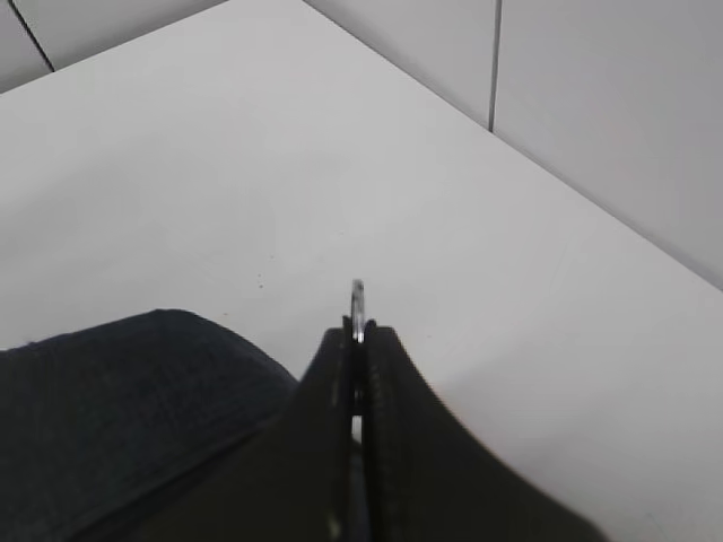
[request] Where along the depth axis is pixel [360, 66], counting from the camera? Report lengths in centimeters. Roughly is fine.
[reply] 55 centimeters
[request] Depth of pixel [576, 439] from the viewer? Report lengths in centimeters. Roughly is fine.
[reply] 29 centimeters
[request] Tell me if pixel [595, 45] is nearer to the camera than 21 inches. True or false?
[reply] True
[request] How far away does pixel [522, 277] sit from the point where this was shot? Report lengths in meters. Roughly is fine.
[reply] 0.36 meters
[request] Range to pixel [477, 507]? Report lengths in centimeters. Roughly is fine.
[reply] 6 centimeters
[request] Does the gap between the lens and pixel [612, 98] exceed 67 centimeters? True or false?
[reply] False
